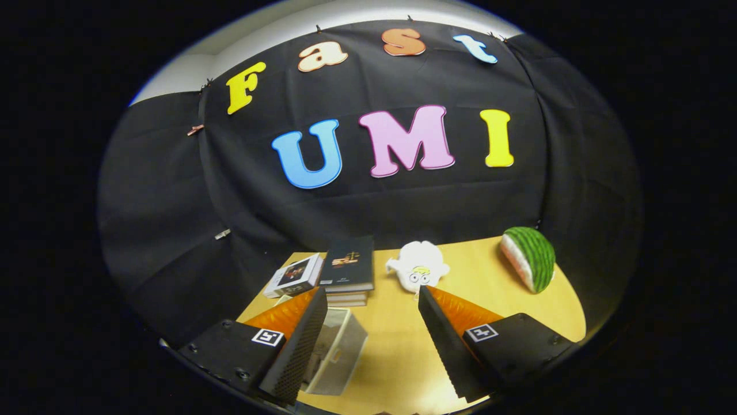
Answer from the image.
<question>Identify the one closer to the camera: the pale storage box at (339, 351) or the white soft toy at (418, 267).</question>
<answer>pale storage box</answer>
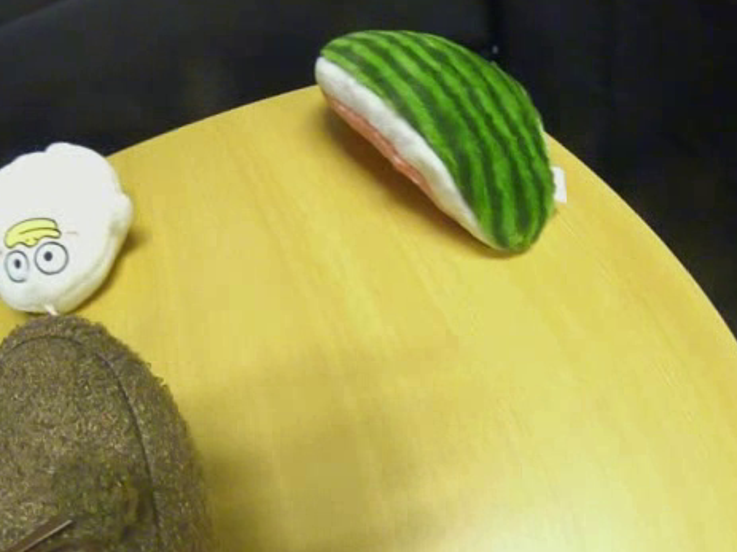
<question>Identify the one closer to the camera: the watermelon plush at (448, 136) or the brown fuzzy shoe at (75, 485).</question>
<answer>brown fuzzy shoe</answer>
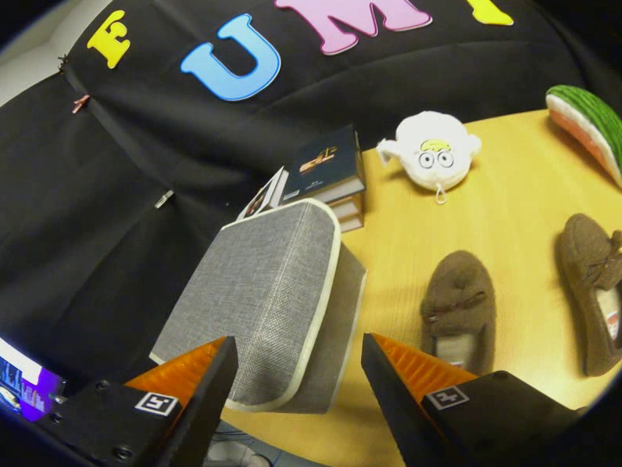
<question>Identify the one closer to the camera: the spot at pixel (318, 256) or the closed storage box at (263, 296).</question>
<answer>closed storage box at (263, 296)</answer>
